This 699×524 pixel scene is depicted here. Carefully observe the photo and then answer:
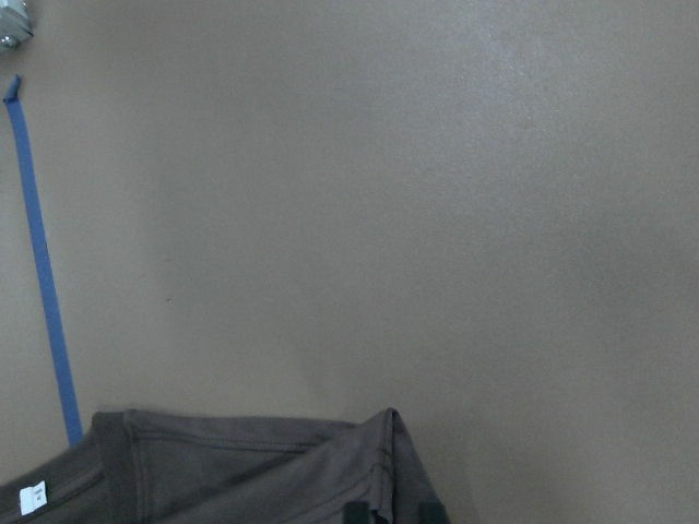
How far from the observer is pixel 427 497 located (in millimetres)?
220

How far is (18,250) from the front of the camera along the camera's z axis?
30.2cm

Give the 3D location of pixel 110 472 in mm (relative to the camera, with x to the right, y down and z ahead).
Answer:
(-126, 111, 265)

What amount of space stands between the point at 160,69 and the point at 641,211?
26.3 centimetres

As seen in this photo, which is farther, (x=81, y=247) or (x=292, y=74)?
(x=81, y=247)

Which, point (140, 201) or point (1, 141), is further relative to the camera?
point (1, 141)

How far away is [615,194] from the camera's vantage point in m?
0.220

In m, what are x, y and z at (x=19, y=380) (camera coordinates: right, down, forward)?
(-0.191, 0.069, 0.289)

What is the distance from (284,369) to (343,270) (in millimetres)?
57

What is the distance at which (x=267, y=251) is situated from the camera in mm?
260

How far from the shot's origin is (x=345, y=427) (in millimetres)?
236

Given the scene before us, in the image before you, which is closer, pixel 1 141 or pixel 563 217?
pixel 563 217

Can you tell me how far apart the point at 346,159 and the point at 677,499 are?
0.670 feet

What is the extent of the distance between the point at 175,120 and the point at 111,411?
0.535ft

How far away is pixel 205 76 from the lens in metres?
0.284

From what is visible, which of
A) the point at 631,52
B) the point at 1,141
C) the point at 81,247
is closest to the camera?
the point at 631,52

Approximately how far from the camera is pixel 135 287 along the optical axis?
27.8 centimetres

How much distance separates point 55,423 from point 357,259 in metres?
0.193

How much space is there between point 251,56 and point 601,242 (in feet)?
0.664

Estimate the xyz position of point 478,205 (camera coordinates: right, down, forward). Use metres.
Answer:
(0.060, -0.025, 0.235)

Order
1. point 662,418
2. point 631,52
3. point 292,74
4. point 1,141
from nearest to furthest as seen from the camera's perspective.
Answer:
point 662,418 < point 631,52 < point 292,74 < point 1,141

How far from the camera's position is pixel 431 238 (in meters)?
0.239

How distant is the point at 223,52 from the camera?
0.283 meters
